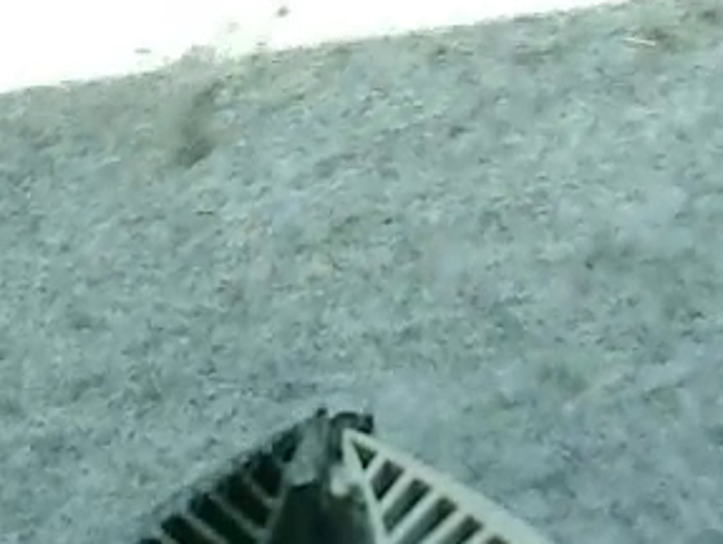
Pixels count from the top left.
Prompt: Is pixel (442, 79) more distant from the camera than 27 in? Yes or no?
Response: No.

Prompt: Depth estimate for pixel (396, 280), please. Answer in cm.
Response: 25.3 cm.

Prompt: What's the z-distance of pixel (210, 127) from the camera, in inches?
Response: 11.5 in.

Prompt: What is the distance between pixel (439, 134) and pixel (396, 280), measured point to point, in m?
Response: 0.043 m.

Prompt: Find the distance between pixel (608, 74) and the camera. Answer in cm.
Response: 27.4 cm.

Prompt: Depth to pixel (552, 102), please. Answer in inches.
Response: 10.7 in.

